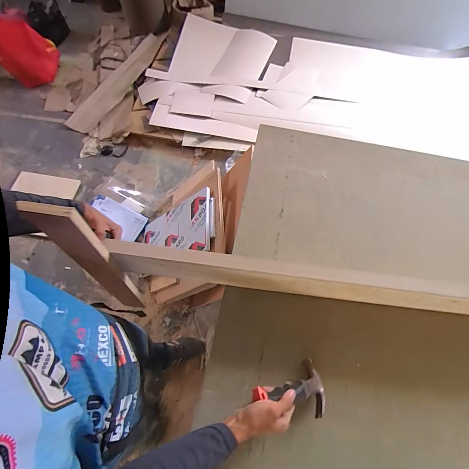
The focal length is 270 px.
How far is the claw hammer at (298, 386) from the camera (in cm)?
53.8
